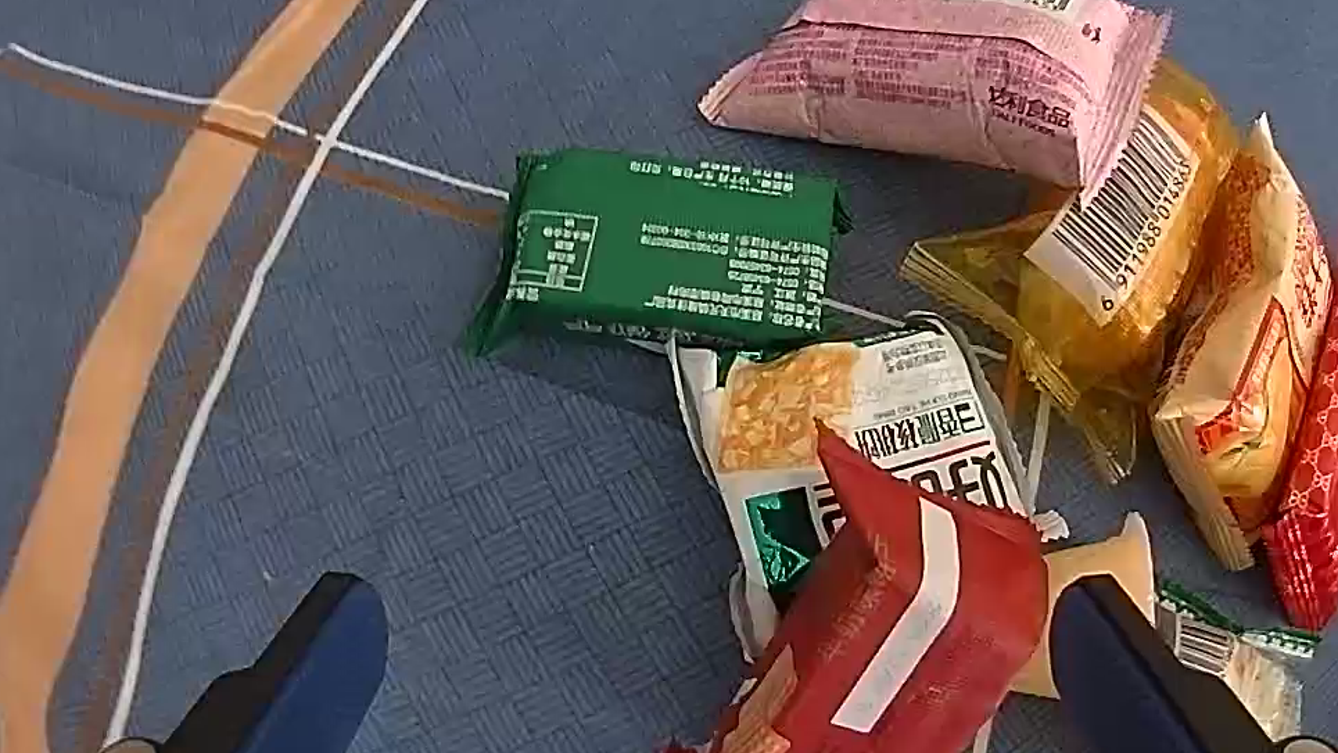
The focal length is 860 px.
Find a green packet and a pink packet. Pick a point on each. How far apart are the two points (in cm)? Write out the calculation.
Green packet: at (614, 241), depth: about 18.1 cm
Pink packet: at (1007, 72), depth: about 17.0 cm
Difference in the image plane: about 9.2 cm
Depth difference = 18.1 - 17.0 = 1.1 cm
Total distance = sqrt(difference in the image plane^2 + depth difference^2) = sqrt(9.2^2 + 1.1^2) = 9.3 cm
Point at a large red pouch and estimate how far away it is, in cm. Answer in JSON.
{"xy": [922, 610], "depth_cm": 13.5}
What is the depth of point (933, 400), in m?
0.17
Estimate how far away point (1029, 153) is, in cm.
17.3
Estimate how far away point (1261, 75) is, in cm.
24.7
